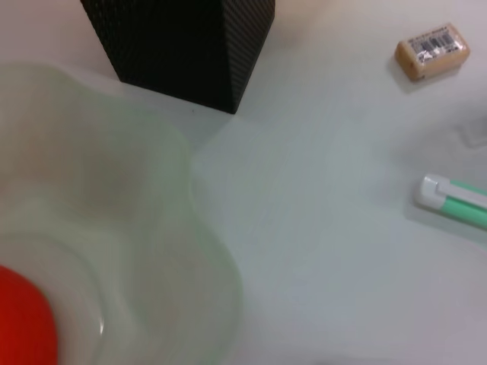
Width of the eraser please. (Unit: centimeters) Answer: 2.5
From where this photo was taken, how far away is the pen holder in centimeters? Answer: 21.3
